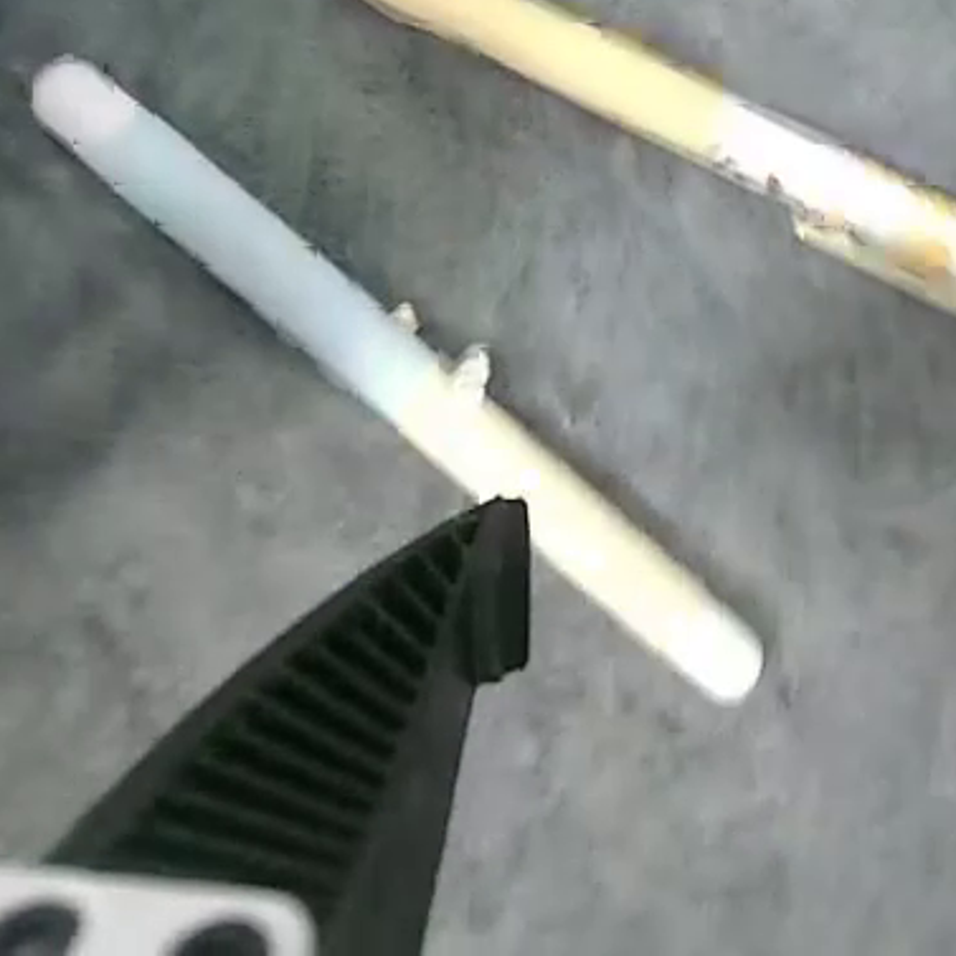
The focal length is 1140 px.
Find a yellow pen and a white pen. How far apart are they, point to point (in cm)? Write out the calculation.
Yellow pen: pixel (729, 130), depth ~ 18.7 cm
White pen: pixel (374, 361), depth ~ 18.5 cm
Difference across the image ~ 6.9 cm
Depth difference = 18.7 - 18.5 = 0.2 cm
Straight-line distance = sqrt(difference across the image**2 + depth difference**2) = sqrt(6.9**2 + 0.2**2) = 6.9 cm
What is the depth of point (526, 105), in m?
0.189
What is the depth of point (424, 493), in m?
0.189
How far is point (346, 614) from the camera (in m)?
0.107
